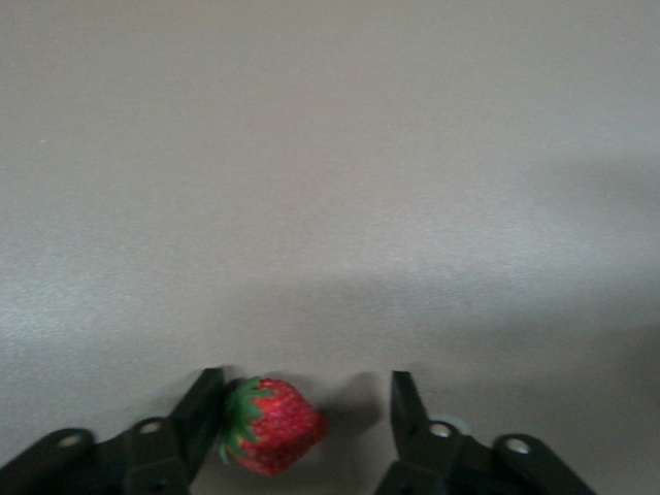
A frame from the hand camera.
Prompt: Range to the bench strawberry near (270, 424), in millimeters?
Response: 134 mm

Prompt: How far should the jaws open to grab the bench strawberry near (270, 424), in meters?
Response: 0.035 m

